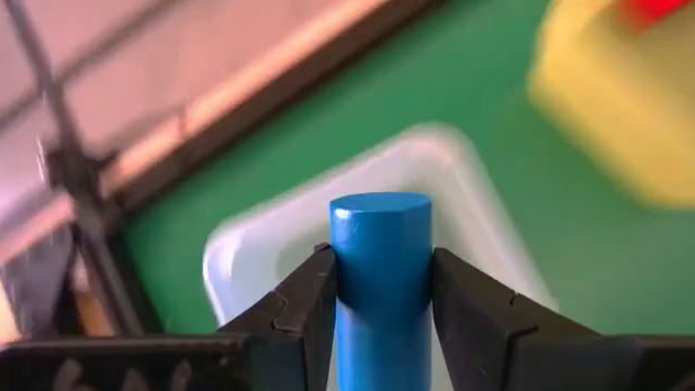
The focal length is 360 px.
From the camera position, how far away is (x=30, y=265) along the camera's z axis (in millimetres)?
234

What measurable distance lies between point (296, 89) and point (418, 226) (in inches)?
6.61

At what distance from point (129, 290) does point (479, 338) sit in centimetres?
22.8

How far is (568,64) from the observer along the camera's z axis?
0.176 meters

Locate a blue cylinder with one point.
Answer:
[381,234]

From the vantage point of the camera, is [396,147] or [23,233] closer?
[396,147]

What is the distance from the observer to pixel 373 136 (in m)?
0.226

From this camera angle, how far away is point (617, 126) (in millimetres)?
170

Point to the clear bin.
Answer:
(323, 231)

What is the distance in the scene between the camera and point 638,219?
0.191m

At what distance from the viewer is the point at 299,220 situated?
0.188 metres

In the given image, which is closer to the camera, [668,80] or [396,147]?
[396,147]

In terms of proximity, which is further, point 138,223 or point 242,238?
point 138,223

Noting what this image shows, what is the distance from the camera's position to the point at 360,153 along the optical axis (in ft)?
0.742

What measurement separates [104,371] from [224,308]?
0.131 meters

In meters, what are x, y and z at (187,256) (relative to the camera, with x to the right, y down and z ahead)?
(-0.107, 0.041, 0.236)

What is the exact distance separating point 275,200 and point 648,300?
0.218 metres

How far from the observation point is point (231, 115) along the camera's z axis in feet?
0.763

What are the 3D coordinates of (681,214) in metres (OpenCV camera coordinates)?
(0.180, 0.010, 0.187)
